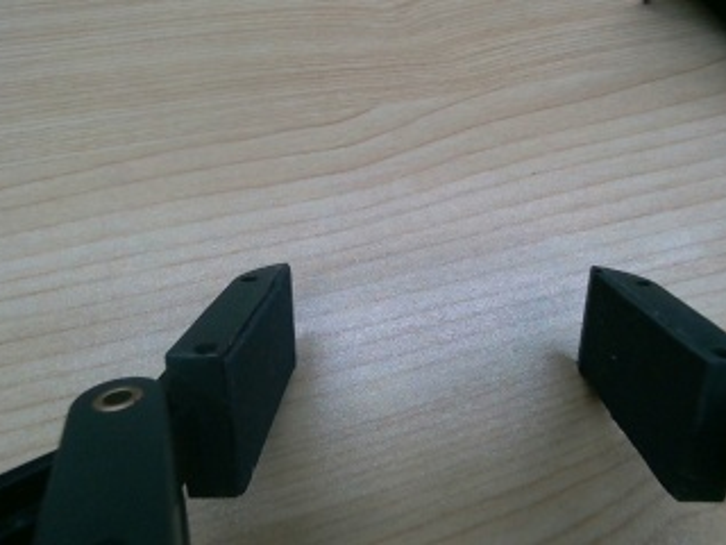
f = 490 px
how far the surface at <479, 248> from the surface at <629, 82> 81mm.
What is the direct line distance between the surface at <85, 282> and the surface at <448, 430>? 94mm.
I'd like to know which is nearer the camera: the surface at <629, 82> or the surface at <448, 430>. The surface at <448, 430>.
